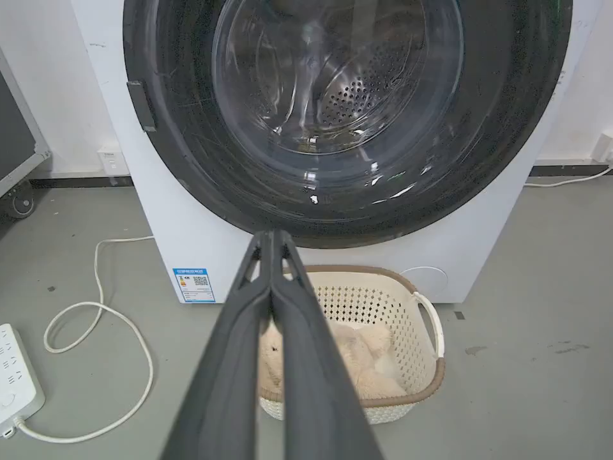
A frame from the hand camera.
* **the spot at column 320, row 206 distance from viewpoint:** 47 cm
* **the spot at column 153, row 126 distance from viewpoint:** 37 cm
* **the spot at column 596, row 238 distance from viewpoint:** 87 cm
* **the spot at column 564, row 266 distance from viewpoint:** 80 cm
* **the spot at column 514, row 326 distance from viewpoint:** 67 cm
